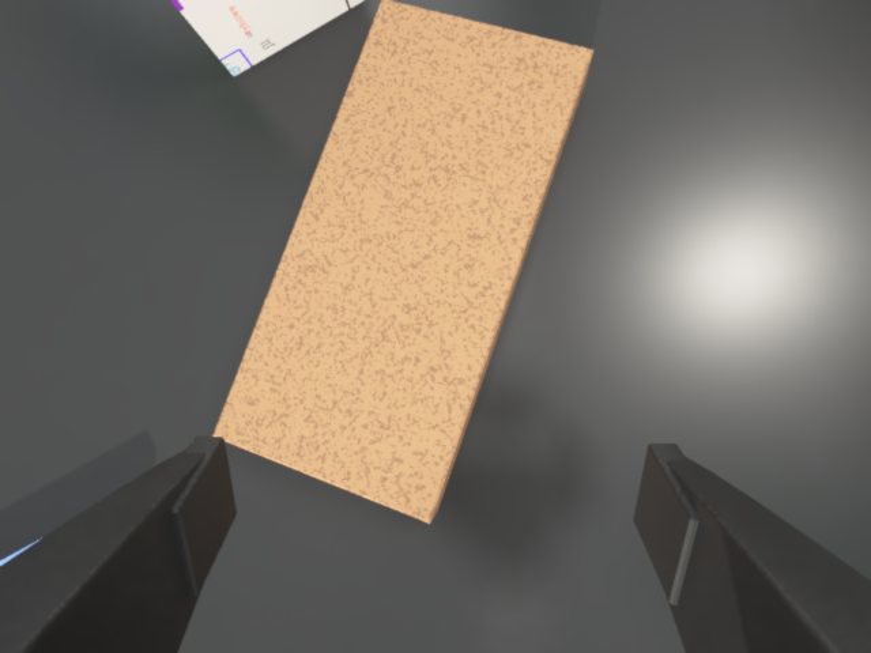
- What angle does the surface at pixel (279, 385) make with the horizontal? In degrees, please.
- 0 degrees
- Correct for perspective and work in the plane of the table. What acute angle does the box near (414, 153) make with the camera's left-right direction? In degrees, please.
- 70 degrees
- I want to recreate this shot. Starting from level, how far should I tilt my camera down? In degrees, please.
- 79 degrees
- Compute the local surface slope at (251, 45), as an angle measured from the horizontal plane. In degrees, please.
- 90 degrees
